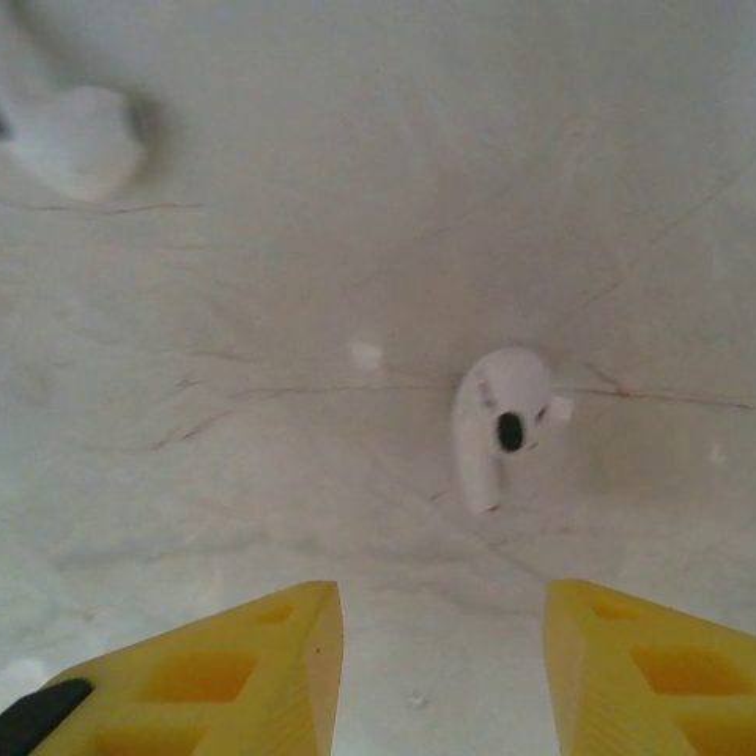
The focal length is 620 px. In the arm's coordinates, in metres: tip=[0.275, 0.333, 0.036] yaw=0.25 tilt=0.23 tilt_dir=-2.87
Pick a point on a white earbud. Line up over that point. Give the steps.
White earbud: pixel (76, 137)
Spot straight below the gripper: (467, 519)
Gap right in the picture ≈ -0.052 m
Gap up in the picture ≈ 0.066 m
Picture right, in the arm's axes = (cos(yaw), sin(yaw)) = (cos(0.25), sin(0.25)) = (0.969, 0.247)
Picture up, in the arm's axes = (-sin(yaw), cos(yaw)) = (-0.247, 0.969)
Move = gap right × picture right + gap up × picture up = -0.052 × (0.969, 0.247) + 0.066 × (-0.247, 0.969) = (-0.067, 0.051) m
New position = tip + move = (0.275, 0.333) + (-0.067, 0.051) = (0.208, 0.384) m
Distance to move = √((-0.067)² + 0.051²) = 0.084 m
Lined up to begin with (within 0.02 m)? 0.084 ≥ 0.02, so no
